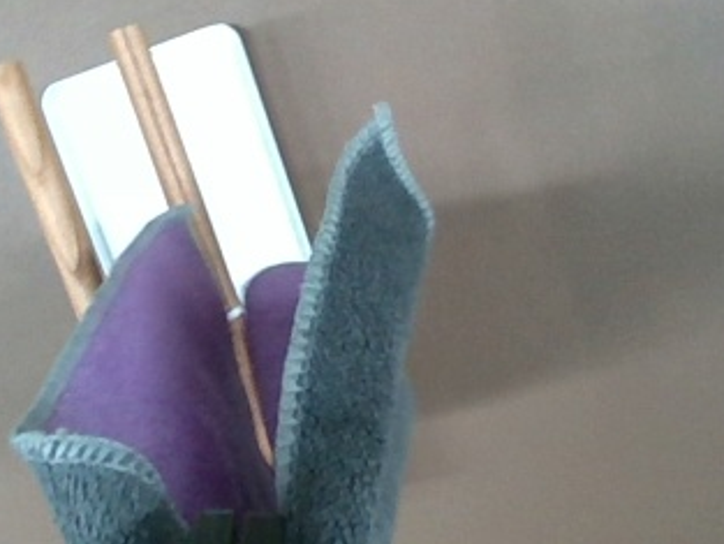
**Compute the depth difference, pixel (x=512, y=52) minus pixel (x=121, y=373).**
26.7 cm

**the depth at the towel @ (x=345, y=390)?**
16.6 cm

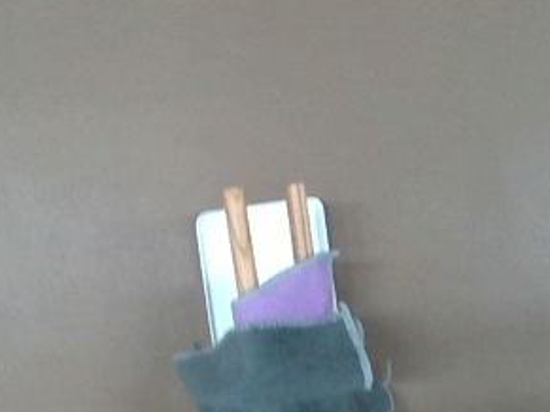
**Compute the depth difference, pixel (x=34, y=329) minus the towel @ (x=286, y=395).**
13.3 cm

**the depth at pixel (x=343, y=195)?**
61.9 cm

